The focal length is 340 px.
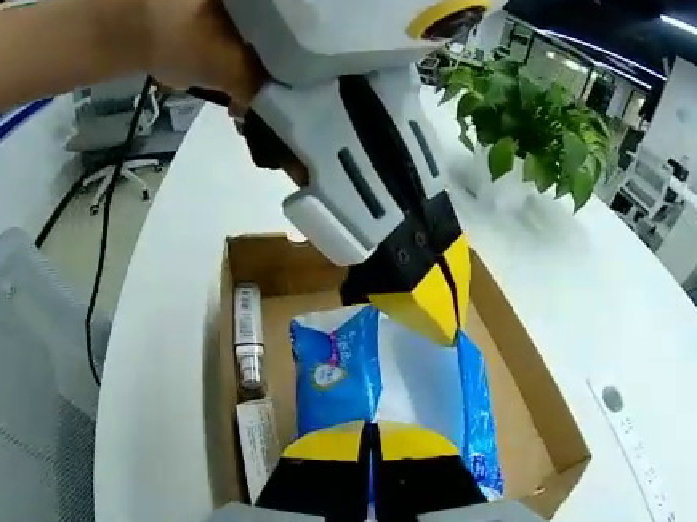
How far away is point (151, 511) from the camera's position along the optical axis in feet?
0.608

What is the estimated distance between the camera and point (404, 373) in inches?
5.68

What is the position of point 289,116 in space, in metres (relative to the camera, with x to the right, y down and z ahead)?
(-0.018, -0.044, 0.094)

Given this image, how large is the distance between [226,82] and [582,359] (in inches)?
19.33

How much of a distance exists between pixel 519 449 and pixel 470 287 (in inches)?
8.32

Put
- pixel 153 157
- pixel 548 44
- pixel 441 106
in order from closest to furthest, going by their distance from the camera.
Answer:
pixel 441 106
pixel 153 157
pixel 548 44

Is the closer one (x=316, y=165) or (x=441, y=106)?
(x=316, y=165)

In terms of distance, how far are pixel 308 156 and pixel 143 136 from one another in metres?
2.571

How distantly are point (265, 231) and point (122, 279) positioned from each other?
1.253m

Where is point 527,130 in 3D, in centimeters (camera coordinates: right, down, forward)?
(29.8, -22.4, 48.1)

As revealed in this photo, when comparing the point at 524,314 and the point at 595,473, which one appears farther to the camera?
the point at 524,314

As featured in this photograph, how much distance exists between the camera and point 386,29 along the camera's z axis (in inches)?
3.06

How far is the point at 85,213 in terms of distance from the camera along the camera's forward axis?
160.4 centimetres

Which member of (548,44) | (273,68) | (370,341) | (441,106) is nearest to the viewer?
(273,68)

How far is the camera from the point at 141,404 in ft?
0.847

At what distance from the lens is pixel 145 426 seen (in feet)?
0.794

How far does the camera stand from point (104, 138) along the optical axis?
1.466m

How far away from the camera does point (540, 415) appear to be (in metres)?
0.280

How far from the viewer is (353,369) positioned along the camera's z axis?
0.140 meters

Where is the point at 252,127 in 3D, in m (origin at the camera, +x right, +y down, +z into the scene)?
(-0.034, -0.047, 0.108)

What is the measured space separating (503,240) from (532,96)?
0.845 ft

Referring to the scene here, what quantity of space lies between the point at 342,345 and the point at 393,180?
7.5 centimetres

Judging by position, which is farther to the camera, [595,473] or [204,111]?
[204,111]
